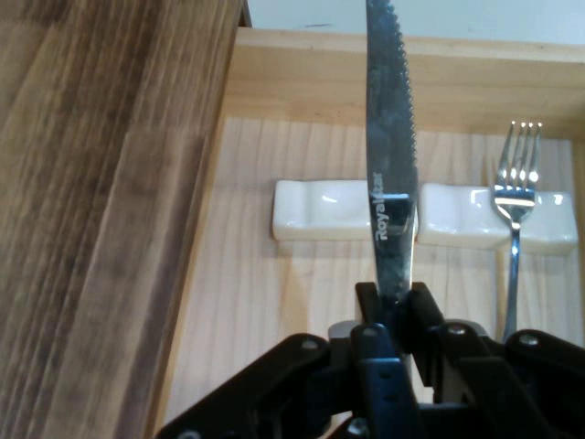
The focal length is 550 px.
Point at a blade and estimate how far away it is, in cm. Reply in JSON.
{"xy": [393, 176], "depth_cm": 15.9}
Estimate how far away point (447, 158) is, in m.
0.44
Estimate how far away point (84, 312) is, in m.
0.29
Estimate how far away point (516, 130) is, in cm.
43.6
